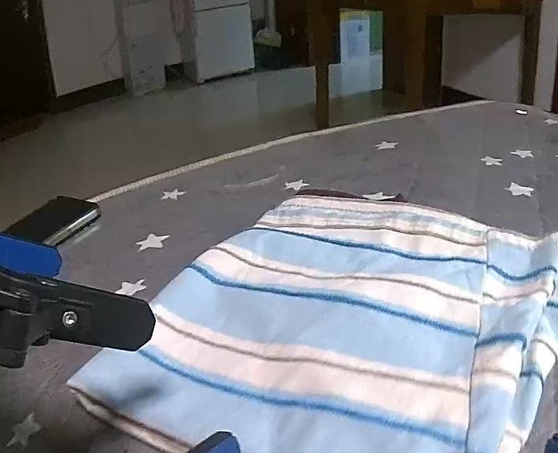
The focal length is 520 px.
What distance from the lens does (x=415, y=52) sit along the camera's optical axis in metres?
1.965

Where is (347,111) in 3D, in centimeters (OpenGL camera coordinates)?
(38.7, 69.6, -308.5)

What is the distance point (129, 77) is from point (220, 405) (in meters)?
4.503

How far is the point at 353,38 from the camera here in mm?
4443

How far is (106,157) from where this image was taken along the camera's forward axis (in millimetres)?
2929

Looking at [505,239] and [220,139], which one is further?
[220,139]

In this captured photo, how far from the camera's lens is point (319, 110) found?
108.32 inches

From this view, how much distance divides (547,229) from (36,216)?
453mm

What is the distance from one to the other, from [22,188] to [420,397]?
3.003 metres

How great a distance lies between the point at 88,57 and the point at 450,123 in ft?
14.427

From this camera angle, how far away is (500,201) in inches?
15.68

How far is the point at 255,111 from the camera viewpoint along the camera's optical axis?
3.320 metres

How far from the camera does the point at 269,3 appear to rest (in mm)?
4684

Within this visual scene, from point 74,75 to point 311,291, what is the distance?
15.312 ft

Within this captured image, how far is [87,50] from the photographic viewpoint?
4.262m

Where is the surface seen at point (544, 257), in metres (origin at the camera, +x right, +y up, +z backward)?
(0.145, -0.014, -0.260)

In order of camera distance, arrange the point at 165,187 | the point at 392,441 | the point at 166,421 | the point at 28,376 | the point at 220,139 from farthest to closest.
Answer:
the point at 220,139
the point at 165,187
the point at 28,376
the point at 166,421
the point at 392,441

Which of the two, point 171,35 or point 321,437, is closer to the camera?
point 321,437

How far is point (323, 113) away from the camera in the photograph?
2749mm

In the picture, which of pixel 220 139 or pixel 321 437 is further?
pixel 220 139

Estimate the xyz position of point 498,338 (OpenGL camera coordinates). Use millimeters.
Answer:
(95, -48, -209)

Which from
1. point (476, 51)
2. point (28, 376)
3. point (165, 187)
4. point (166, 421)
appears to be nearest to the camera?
point (166, 421)

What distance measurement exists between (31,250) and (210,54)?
4.202 meters
